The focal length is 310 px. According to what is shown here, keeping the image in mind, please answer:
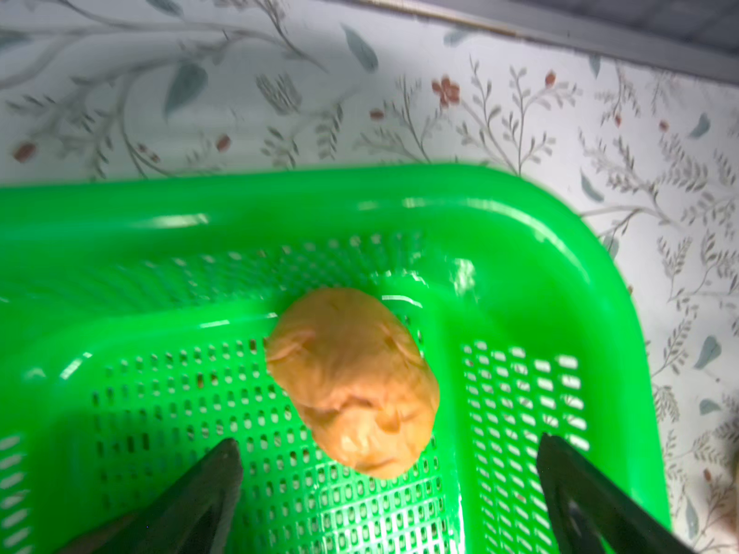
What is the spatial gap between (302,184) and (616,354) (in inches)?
4.49

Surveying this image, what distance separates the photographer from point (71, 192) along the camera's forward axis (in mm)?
77

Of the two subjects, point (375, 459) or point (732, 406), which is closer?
point (375, 459)

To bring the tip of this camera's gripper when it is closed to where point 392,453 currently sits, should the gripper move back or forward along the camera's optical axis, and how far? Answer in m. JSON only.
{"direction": "forward", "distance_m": 0.033}

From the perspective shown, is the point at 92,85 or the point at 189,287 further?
the point at 92,85

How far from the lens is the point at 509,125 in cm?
20.2

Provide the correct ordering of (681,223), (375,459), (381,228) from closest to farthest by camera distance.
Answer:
(381,228), (375,459), (681,223)

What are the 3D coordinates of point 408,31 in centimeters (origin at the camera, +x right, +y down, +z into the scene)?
(2.5, -14.3, 19.2)

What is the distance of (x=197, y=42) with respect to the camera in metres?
0.172

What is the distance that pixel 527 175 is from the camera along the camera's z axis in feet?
0.667

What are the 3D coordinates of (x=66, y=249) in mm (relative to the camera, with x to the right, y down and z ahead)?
(-76, -7, 84)

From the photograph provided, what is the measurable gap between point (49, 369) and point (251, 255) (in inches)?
4.91

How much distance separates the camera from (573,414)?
116 mm

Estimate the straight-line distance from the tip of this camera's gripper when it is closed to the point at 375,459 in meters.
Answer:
0.037

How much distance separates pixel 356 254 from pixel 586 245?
7.9 centimetres

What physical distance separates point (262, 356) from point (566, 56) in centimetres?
27.4

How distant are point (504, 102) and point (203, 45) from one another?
0.594ft

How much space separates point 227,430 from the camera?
165 mm

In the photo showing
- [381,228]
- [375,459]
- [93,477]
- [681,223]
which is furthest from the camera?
[681,223]

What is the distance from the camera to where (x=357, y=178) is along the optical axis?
0.088 meters

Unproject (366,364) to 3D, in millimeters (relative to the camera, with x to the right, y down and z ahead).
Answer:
(-1, 33, 125)

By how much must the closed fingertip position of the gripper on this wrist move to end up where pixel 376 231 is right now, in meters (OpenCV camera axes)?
(-0.003, -0.064, 0.005)

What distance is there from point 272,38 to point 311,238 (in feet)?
0.478

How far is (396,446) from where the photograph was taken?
126 millimetres

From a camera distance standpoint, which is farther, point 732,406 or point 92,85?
point 732,406

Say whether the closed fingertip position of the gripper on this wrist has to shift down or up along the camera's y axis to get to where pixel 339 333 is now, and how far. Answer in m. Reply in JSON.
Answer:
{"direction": "up", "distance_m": 0.029}

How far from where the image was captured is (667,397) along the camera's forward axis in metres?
0.218
